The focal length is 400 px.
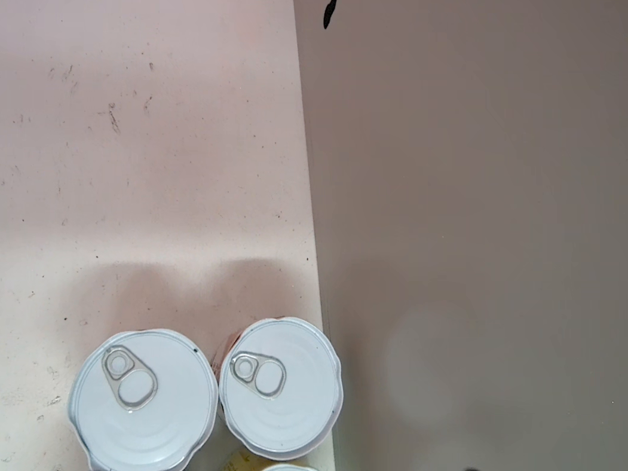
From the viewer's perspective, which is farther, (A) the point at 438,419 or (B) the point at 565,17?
(A) the point at 438,419

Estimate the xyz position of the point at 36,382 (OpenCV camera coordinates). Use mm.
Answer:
(-174, 86, 230)

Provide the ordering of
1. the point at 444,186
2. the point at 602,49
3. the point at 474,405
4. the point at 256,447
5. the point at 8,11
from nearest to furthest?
the point at 602,49, the point at 474,405, the point at 444,186, the point at 256,447, the point at 8,11

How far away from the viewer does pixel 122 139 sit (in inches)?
11.35

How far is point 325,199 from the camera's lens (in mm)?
305

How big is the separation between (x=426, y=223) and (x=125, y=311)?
198 millimetres

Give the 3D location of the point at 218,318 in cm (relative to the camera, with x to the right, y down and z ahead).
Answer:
(-6.9, 5.6, 28.1)

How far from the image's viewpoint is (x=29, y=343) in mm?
234

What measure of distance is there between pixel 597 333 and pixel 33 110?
33.4 centimetres

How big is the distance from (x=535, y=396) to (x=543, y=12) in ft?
0.391

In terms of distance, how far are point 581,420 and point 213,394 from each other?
163 millimetres

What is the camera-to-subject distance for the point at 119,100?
29.5 cm

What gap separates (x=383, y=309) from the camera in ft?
0.754

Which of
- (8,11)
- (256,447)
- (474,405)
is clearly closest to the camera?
(474,405)

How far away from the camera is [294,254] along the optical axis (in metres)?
0.314

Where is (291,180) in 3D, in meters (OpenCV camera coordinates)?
(-0.020, -0.041, 0.330)

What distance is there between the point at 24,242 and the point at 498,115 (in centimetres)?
27.6

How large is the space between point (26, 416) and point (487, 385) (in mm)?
257

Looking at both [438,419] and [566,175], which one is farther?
[438,419]

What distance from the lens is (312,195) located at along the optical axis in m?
0.329

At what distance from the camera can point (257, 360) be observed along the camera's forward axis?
0.736ft

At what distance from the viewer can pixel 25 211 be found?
0.830 feet
